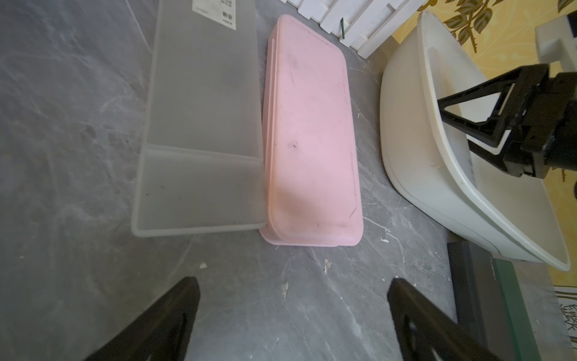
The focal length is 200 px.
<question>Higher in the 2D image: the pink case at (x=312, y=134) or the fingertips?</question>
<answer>The pink case at (x=312, y=134).</answer>
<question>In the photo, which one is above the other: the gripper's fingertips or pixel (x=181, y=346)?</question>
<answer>The gripper's fingertips.</answer>
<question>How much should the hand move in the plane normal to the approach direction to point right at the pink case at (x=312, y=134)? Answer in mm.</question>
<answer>18 mm to the right / 41 mm up.</answer>
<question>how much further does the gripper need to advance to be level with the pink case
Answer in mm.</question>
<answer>101 mm.</answer>
